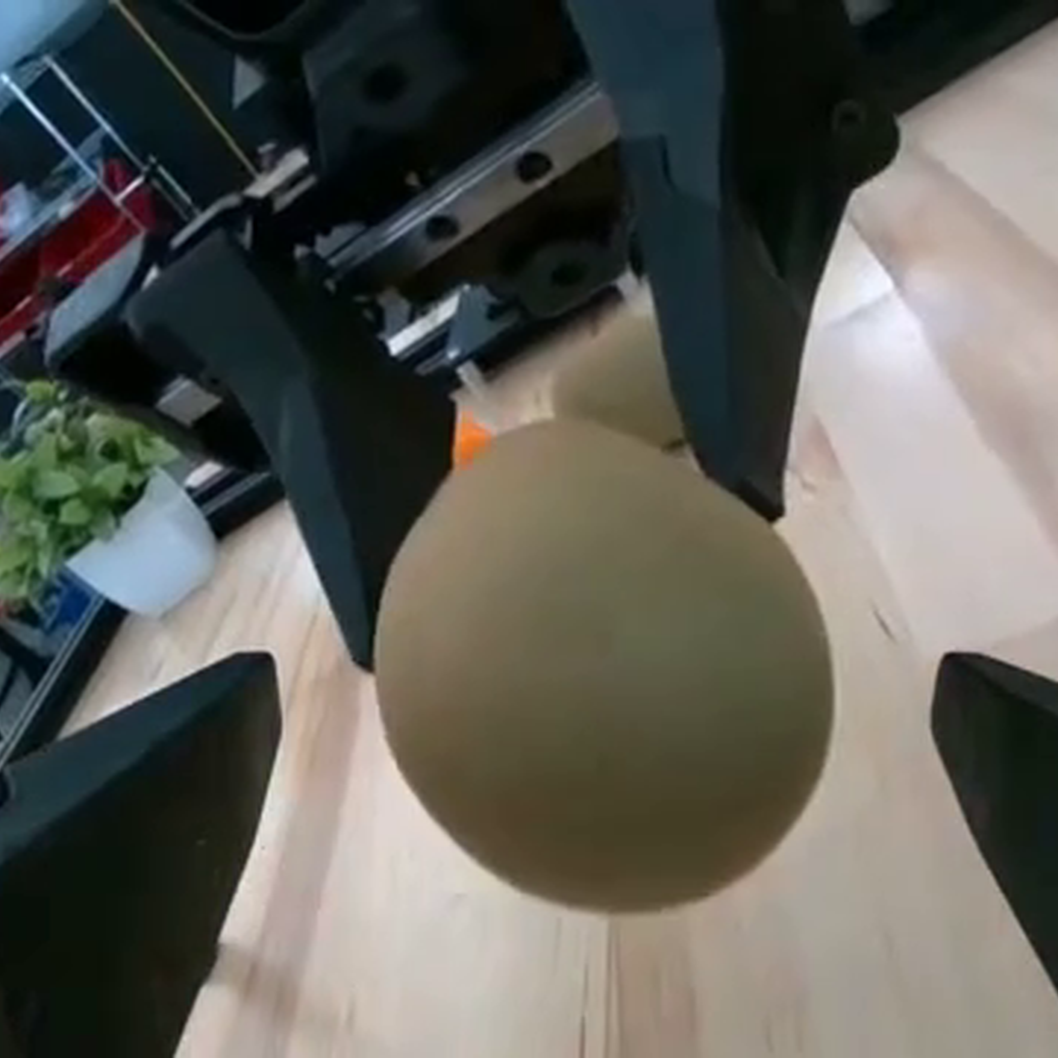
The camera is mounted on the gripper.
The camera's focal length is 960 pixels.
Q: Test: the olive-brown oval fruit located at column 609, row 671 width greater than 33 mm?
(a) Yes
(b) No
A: (a) Yes
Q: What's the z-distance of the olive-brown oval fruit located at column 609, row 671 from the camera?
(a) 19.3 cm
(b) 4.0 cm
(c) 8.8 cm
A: (c) 8.8 cm
